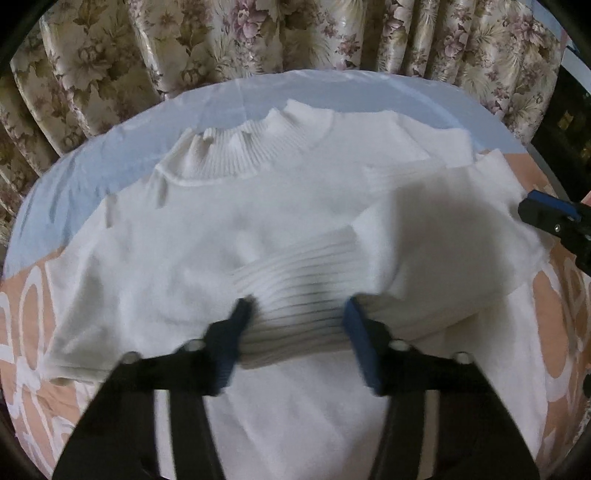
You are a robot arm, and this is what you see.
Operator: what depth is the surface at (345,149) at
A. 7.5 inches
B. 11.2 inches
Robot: A
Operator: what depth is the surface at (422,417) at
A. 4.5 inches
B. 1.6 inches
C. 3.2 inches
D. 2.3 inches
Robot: B
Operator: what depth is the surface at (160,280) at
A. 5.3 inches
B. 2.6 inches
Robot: A
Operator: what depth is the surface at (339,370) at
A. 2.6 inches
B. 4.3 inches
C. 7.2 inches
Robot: B
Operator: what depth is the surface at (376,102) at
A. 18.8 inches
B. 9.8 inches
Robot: B
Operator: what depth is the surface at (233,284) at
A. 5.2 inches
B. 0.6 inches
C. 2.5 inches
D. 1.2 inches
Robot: A
